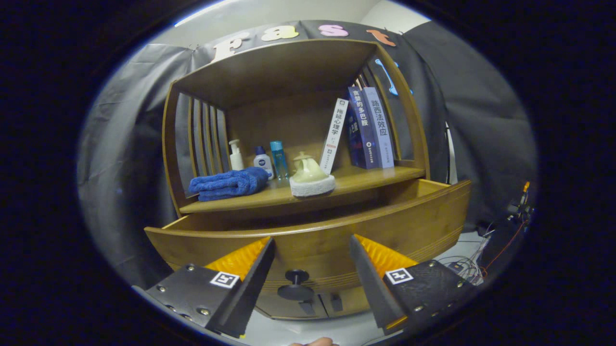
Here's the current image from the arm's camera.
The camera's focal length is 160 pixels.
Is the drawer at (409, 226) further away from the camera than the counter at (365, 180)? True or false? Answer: False.
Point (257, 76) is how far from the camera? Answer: The camera is 35.5 centimetres from point (257, 76).
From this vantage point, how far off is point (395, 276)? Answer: Around 6.2 centimetres.
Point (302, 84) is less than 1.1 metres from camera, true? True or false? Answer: True.
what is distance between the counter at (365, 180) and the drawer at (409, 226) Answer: Straight line: 13.9 centimetres.
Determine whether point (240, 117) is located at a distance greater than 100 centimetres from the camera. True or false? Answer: False.
